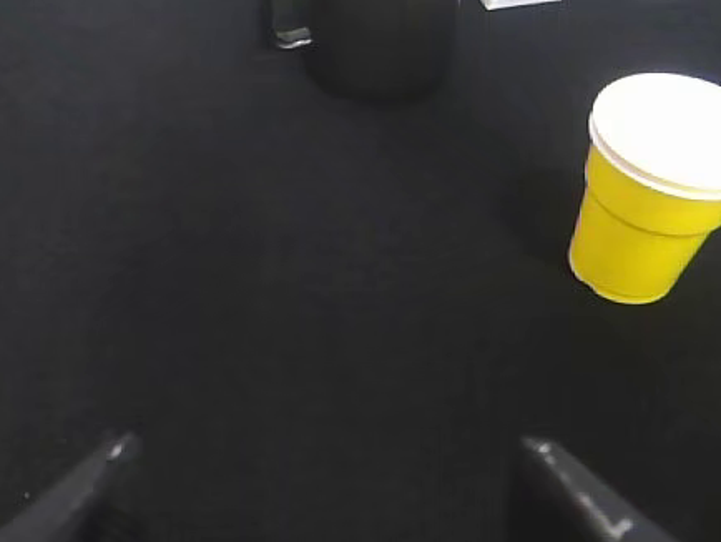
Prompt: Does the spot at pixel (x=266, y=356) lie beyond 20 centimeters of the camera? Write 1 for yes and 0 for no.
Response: 1

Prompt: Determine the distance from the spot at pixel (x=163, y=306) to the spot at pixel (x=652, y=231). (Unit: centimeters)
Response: 20.4 centimeters

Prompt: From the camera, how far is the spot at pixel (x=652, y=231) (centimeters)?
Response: 33.4 centimeters

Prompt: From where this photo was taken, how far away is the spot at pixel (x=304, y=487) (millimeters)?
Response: 298 millimeters

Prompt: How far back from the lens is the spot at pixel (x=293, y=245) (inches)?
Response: 15.0 inches

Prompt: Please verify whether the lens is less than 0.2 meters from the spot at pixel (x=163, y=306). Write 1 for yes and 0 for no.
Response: 0

